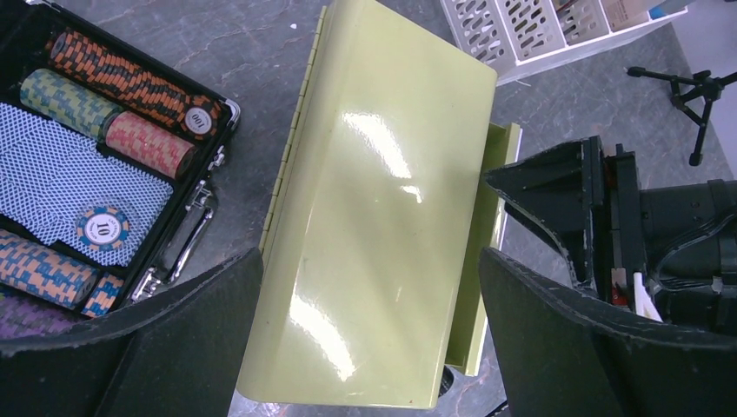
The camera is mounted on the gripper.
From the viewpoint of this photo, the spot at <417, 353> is 27 centimeters away.
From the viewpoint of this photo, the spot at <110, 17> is 39 centimeters away.
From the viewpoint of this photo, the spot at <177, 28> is 41 centimeters away.
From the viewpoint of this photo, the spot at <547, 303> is 9 centimeters away.
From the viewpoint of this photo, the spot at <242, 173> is 42 centimeters away.
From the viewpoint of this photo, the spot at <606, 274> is 22 centimeters away.
